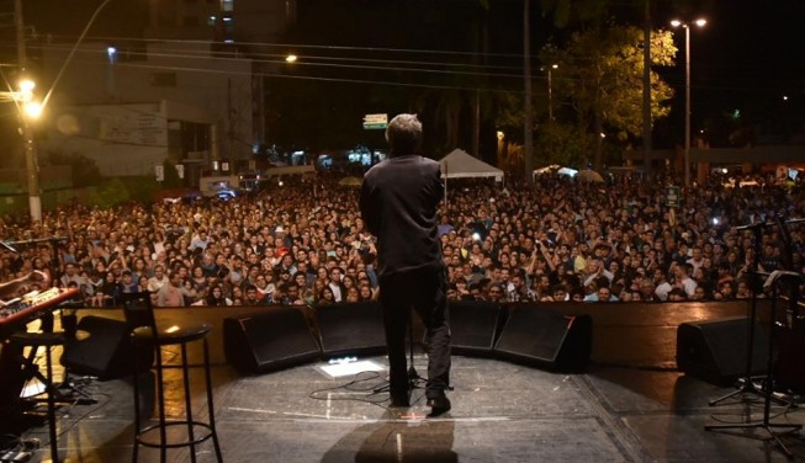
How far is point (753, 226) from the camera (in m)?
4.641
